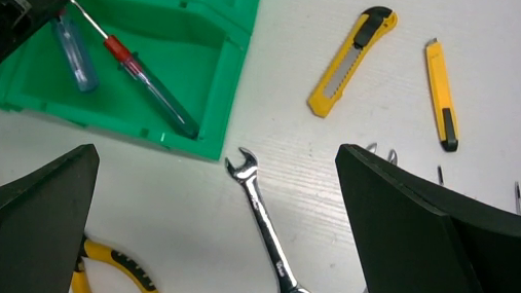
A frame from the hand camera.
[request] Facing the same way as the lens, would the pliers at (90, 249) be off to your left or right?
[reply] left
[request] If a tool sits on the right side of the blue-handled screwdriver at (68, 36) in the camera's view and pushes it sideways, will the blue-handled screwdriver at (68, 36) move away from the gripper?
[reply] yes
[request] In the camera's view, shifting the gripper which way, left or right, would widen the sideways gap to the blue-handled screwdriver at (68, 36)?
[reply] right
